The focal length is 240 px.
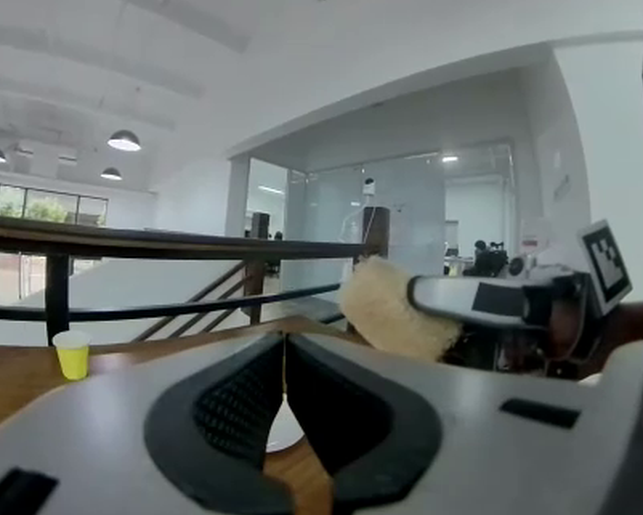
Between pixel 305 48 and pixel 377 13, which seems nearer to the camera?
pixel 377 13

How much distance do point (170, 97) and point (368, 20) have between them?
3558 mm

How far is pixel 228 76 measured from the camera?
2.794 m

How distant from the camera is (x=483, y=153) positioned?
2832 mm

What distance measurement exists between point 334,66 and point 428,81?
2.779 feet

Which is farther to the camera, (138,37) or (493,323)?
(138,37)

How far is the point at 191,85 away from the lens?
2998mm

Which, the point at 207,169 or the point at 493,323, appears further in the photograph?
the point at 207,169

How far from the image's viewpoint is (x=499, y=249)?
335.3 cm

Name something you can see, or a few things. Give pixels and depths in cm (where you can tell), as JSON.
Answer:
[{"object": "sponge", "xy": [387, 310], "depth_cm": 17.3}, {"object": "cup", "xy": [69, 356]}]

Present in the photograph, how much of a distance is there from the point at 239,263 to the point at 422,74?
232.0 cm

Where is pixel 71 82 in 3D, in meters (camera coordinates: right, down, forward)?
(-3.969, -2.659, 1.929)

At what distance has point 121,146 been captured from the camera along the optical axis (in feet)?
8.530

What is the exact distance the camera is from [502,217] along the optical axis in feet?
10.569

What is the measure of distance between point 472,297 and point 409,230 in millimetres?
3443

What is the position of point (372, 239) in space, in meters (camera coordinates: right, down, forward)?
(0.338, -0.111, 1.597)

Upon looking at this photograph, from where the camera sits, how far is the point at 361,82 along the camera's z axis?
1563mm

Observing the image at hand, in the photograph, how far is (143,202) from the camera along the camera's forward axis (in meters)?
4.572
